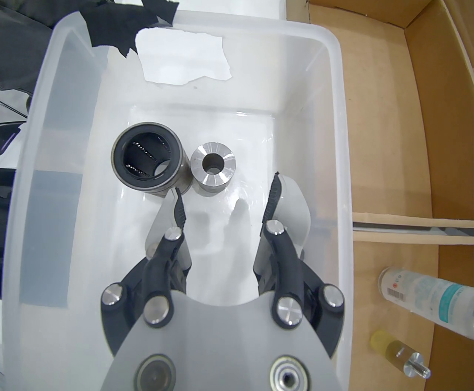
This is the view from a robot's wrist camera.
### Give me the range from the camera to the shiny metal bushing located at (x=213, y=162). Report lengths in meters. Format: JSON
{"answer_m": 0.162}

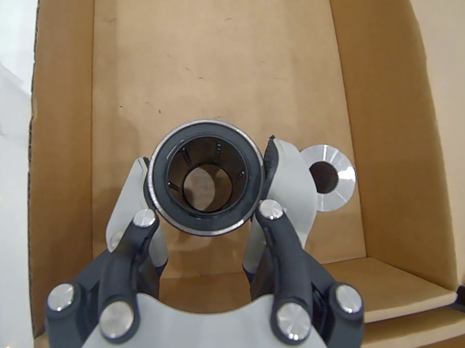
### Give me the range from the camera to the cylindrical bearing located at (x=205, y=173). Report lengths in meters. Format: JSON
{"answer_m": 0.176}

